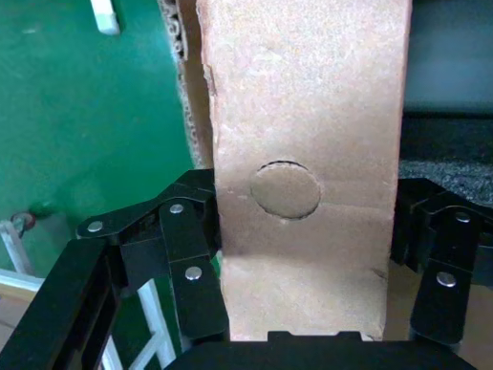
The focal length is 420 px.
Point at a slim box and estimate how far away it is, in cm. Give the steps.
Location: (302, 54)
Edges: (212, 125), (400, 125)
Span in the image = 400 - 212 = 188 px
Actual span ≈ 5.4 cm
Distance = focal length × actual span / span in the image = 420 × 5.4 / 188 = 12.1 cm
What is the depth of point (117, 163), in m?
1.277
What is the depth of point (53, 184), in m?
1.445
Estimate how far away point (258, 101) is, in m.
0.120
